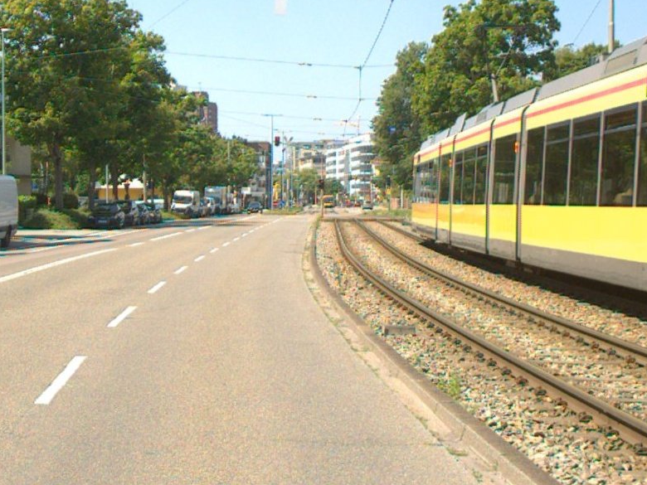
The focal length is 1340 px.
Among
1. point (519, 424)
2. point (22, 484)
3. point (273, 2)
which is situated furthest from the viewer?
point (273, 2)

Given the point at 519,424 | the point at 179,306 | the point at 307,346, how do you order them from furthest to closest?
1. the point at 179,306
2. the point at 307,346
3. the point at 519,424

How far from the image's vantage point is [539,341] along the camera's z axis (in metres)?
15.5

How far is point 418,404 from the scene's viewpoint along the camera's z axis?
10356 mm

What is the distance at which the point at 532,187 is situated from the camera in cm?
2372

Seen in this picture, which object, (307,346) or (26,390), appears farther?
(307,346)

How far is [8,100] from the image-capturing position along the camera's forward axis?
75357 millimetres

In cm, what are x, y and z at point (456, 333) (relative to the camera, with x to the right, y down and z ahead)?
(151, 100, 1567)

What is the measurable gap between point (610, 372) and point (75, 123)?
2655 inches

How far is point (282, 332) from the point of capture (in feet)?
51.1

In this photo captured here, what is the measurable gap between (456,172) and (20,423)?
25.9 m

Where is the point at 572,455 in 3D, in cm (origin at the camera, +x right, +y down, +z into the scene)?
(151, 123, 840)

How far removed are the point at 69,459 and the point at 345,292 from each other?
14521 mm

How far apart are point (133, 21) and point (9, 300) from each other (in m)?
60.0

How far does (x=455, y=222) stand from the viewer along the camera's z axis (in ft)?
112

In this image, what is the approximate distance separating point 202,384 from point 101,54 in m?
69.0

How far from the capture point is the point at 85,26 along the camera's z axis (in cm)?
7651

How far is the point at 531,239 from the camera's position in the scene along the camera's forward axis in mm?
23531

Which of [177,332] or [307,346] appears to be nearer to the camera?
[307,346]

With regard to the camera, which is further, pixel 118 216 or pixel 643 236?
pixel 118 216

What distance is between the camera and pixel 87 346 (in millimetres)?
13669

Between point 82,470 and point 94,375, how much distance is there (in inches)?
159

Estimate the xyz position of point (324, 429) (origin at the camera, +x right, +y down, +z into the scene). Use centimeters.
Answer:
(0, 119, 903)
